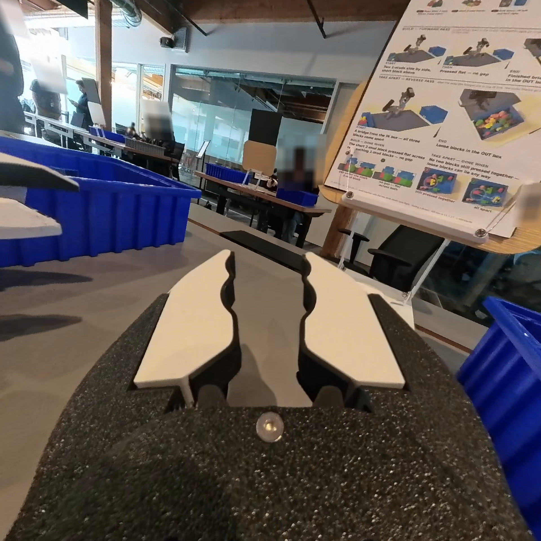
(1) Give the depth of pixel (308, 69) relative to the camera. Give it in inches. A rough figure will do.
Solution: 138 inches
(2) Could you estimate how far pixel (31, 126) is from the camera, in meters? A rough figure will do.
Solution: 3.89 meters
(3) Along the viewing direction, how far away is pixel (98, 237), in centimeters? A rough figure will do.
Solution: 30 centimeters
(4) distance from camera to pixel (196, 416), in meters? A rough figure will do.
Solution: 0.05 meters
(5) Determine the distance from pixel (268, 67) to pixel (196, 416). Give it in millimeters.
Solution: 5055 millimeters
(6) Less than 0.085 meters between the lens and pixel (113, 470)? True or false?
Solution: True
